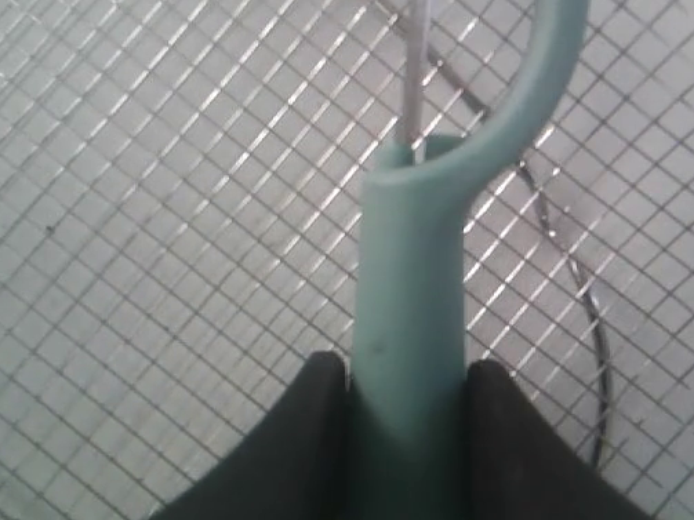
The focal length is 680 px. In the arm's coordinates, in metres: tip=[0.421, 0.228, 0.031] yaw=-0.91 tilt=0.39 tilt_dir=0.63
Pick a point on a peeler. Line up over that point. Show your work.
Peeler: pixel (409, 275)
Going straight down, the gripper lands at: (403, 409)
Gap right in the image ~ 0.000 m
Gap up in the image ~ 0.024 m
Image right, in the arm's axes = (cos(yaw), sin(yaw)) = (cos(-0.91), sin(-0.91)) = (0.614, -0.790)
Image up, in the arm's axes = (-sin(yaw), cos(yaw)) = (0.790, 0.614)
Move = gap right * image right + gap up * image up = 0.000 * (0.614, -0.790) + 0.024 * (0.790, 0.614) = (0.019, 0.015) m
Target = tip + move = (0.421, 0.228) + (0.019, 0.015) = (0.440, 0.243) m
Length of the move = sqrt(0.019**2 + 0.015**2) = 0.024 m
Lined up to begin with (within 0.02 m)? 0.024 >= 0.02, so no
